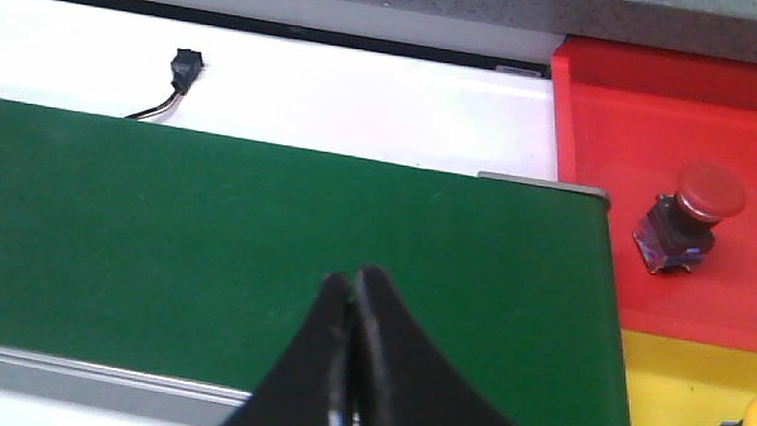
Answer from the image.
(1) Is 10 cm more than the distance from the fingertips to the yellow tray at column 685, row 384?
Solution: no
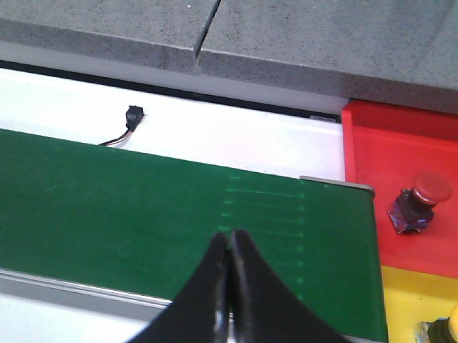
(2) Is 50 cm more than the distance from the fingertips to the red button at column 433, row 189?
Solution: yes
